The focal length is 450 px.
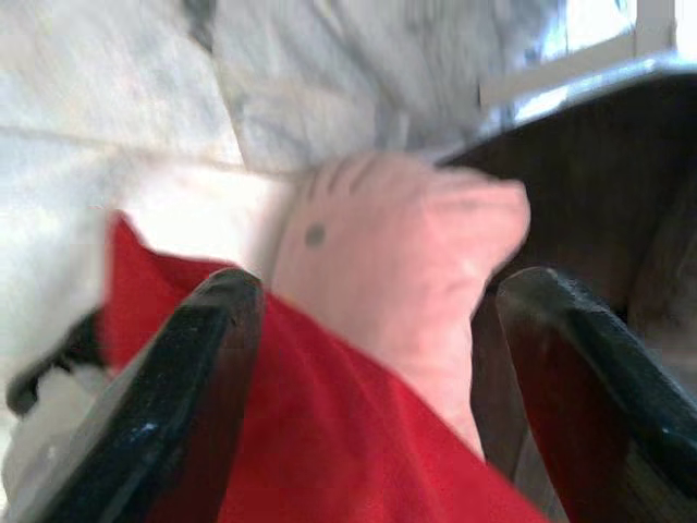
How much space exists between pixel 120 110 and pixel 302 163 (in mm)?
258

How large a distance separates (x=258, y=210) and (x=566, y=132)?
1.388 ft

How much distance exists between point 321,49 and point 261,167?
21.7 cm

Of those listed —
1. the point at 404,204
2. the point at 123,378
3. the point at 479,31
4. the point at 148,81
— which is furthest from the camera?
the point at 479,31

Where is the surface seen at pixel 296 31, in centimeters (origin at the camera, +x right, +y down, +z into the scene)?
(-8.5, -35.2, 66.6)

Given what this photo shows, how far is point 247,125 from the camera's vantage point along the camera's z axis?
0.637 m

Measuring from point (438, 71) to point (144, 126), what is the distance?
52.9 cm

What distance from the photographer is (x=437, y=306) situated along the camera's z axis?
0.466 metres

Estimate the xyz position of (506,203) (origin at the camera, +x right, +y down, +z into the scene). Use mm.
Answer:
(167, -62, 471)

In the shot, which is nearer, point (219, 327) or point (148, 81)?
point (219, 327)

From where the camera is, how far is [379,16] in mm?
744

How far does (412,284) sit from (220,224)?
0.311m

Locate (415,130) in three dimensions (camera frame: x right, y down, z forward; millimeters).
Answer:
(115, -240, 800)

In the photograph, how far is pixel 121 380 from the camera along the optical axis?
2.37 inches

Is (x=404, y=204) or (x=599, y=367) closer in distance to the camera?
(x=599, y=367)

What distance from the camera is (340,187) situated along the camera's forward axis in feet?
1.884

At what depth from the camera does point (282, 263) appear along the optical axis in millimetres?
630

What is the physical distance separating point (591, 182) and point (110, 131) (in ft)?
1.860

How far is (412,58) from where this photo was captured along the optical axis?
2.576ft

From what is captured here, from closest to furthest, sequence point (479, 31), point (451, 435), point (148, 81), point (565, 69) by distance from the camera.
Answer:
point (451, 435) < point (148, 81) < point (565, 69) < point (479, 31)

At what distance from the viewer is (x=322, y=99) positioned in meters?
0.698

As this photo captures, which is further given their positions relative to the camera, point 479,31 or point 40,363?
point 479,31

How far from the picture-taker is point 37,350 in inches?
20.85
